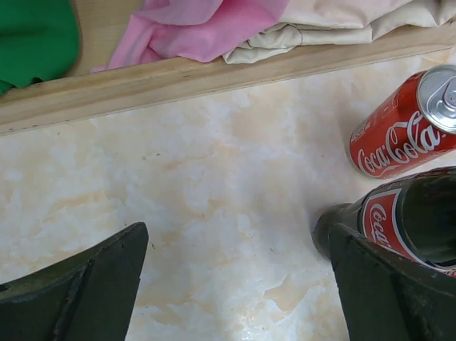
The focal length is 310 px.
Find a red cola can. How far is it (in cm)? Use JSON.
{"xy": [437, 111], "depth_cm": 21.6}
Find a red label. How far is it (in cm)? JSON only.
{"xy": [380, 227], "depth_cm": 18.2}
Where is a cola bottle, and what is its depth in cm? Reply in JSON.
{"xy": [428, 216], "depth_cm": 15.1}
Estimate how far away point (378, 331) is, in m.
0.095
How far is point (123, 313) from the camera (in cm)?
12.1
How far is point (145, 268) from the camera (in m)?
0.295
